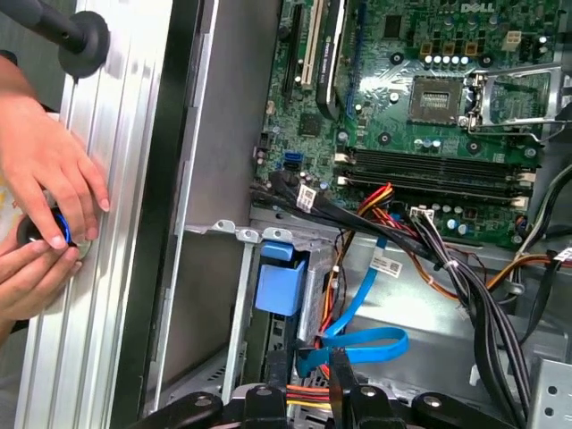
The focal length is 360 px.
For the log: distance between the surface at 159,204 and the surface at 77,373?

~14.1 in

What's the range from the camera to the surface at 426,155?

~12.1 in

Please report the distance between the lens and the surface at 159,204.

~8.1 in

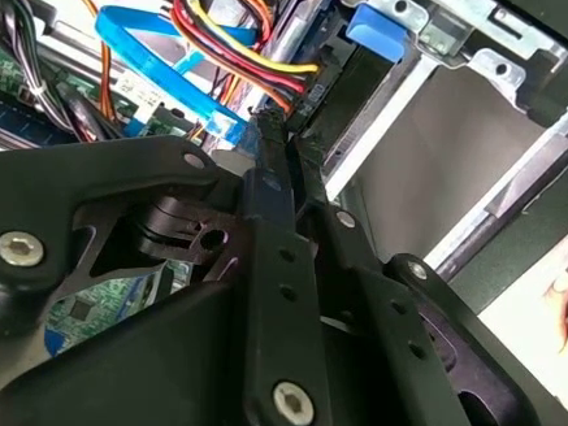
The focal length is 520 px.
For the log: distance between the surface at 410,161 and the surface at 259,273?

~8.0 in

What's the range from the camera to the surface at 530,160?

~6.3 in

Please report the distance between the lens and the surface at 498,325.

~17.1 in

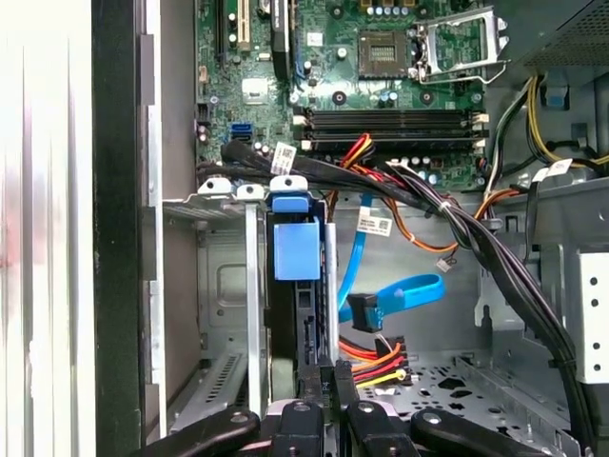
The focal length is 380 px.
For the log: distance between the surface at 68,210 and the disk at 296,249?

~10.0 in

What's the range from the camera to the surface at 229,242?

~12.8 in

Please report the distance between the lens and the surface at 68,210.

~12.9 in

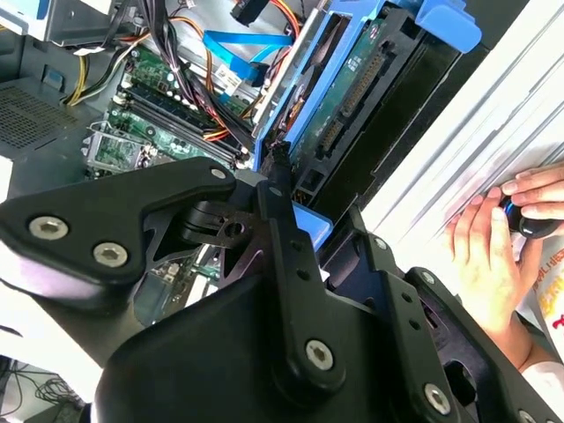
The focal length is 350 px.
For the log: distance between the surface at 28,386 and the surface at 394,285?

~104.4 in

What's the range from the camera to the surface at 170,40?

~11.7 in

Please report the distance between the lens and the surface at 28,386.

~79.8 in

